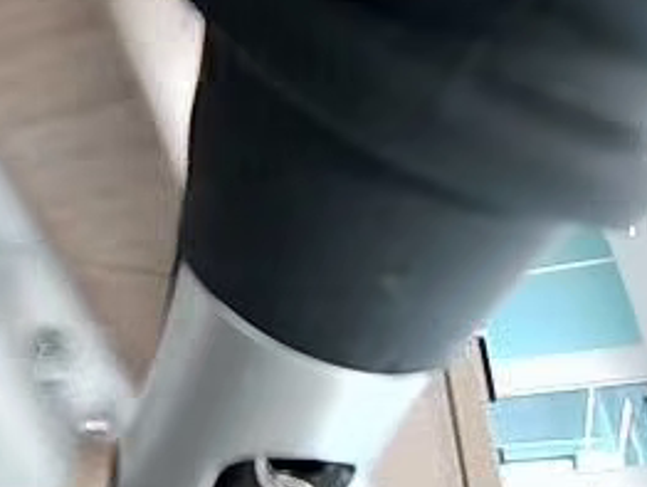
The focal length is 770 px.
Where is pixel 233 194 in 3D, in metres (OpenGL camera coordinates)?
(-0.007, 0.004, -0.062)

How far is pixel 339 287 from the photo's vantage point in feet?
0.204

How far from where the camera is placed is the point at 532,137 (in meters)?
0.057

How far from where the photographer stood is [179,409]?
0.233 ft

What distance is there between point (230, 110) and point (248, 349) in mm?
20

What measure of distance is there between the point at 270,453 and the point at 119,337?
28mm

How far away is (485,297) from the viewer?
65mm

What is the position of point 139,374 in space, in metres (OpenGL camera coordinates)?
(-0.022, -0.016, -0.091)

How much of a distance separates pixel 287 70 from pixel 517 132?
1.7cm

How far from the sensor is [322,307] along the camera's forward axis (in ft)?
0.207

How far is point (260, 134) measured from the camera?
0.194ft

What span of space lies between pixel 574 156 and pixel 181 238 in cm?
3.3

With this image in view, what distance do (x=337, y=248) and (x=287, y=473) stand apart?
2.4 centimetres

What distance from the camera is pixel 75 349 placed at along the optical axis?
8.6 cm

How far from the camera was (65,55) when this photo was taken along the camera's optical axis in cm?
7.0

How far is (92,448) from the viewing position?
0.095 m

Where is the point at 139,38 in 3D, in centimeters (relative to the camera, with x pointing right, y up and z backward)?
(-1.7, 1.9, -7.1)
